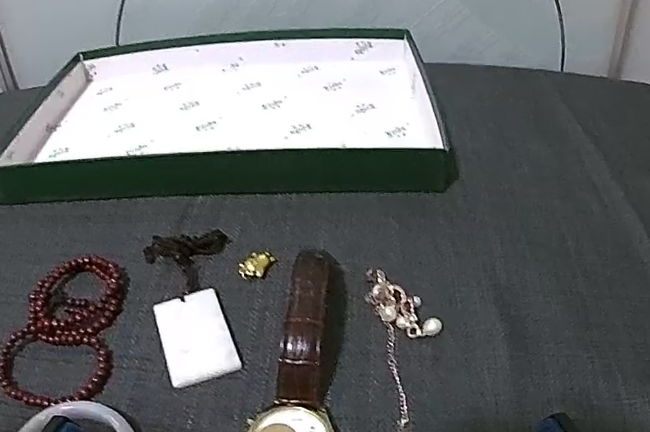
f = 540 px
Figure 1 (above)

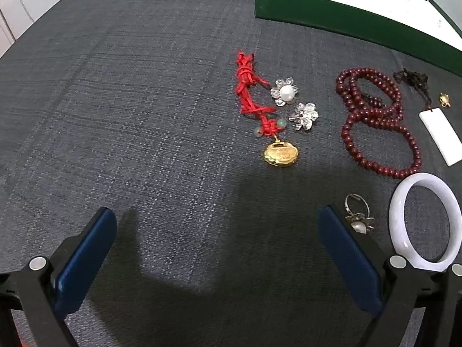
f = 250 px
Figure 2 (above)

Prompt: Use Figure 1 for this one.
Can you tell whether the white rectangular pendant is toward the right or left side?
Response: left

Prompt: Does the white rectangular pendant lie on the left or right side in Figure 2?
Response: right

